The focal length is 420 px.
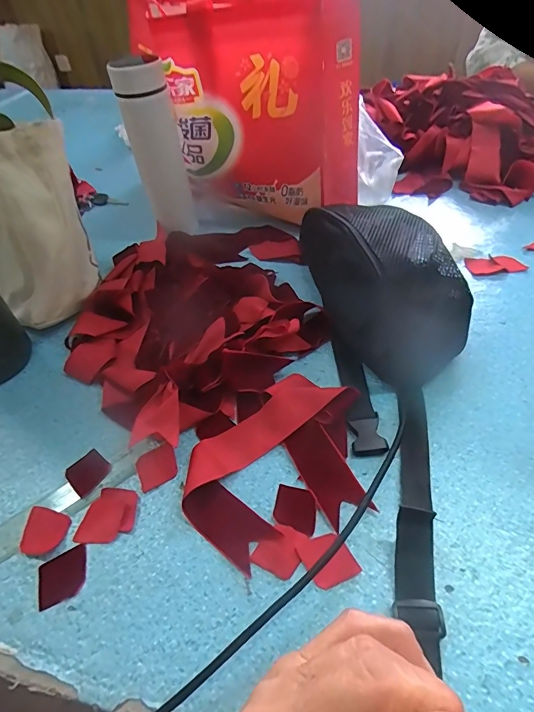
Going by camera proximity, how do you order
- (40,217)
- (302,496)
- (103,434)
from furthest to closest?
(40,217) → (103,434) → (302,496)

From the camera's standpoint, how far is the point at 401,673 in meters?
0.14

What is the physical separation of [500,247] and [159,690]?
0.58m

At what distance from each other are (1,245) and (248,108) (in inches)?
13.27

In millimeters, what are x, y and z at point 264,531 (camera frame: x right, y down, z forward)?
(-2, 135, 320)

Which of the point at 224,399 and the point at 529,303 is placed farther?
the point at 529,303

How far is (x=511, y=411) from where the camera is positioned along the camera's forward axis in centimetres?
38.0

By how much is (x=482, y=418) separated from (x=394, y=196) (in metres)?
0.41

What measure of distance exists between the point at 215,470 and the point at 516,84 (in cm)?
76.4

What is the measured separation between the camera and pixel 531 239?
0.55 metres

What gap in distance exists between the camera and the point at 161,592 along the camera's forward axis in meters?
0.30

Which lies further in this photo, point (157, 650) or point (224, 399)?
point (224, 399)

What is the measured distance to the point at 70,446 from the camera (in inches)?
15.25

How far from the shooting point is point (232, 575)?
303mm

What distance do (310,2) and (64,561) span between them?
22.07 inches

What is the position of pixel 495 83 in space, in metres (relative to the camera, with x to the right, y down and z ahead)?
(0.365, -0.434, 0.665)

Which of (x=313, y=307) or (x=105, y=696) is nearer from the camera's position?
(x=105, y=696)

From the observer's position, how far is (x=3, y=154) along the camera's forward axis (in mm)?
404

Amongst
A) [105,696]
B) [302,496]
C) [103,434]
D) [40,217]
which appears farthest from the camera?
[40,217]

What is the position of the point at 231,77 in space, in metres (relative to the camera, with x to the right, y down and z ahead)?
(-0.041, -0.324, 0.484)

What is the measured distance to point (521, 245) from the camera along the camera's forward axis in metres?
0.54

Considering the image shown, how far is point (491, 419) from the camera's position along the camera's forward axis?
0.38 m

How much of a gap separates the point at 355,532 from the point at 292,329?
198 millimetres
